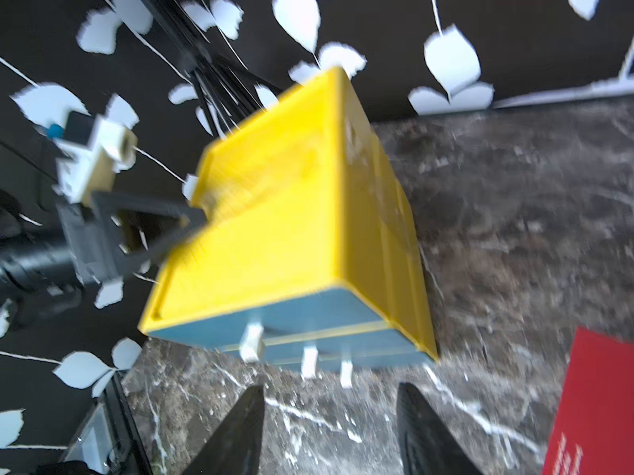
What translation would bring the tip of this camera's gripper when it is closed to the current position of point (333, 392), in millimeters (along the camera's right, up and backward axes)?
(17, -130, -239)

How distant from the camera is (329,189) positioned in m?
0.166

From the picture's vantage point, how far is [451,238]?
1.119 feet

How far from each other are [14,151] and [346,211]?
648mm

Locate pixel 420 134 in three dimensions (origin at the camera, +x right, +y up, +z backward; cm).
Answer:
(17.8, 16.4, -45.5)

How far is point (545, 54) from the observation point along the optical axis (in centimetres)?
33.0

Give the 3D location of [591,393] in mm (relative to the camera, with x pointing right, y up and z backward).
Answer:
(230, -121, -212)

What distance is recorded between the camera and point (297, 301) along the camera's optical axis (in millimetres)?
156

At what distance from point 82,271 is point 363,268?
19.7 cm

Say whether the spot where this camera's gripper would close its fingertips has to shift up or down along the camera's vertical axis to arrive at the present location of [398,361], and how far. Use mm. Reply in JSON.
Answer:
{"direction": "down", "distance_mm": 69}

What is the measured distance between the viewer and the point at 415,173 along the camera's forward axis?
1.388ft

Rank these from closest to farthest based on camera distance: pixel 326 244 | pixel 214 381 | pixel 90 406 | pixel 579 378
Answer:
pixel 326 244
pixel 579 378
pixel 214 381
pixel 90 406

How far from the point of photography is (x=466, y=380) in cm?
26.4

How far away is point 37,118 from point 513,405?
2.646 ft

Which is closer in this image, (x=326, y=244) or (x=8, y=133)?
(x=326, y=244)

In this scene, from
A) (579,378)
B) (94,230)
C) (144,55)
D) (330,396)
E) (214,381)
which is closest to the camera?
(94,230)

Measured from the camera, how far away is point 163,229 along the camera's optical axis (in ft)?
0.732

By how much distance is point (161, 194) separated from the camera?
0.660m

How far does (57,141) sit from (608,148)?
542 millimetres

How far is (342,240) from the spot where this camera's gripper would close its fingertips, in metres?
0.077

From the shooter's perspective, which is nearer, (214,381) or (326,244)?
(326,244)

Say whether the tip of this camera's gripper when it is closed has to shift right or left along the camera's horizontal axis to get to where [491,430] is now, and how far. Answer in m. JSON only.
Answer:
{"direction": "right", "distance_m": 0.157}

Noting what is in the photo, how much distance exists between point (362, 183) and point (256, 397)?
153mm

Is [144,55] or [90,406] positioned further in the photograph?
[90,406]

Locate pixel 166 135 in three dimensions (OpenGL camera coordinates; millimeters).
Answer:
(-352, 222, -644)

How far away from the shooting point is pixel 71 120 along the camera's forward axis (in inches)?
9.05

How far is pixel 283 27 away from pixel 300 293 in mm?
535
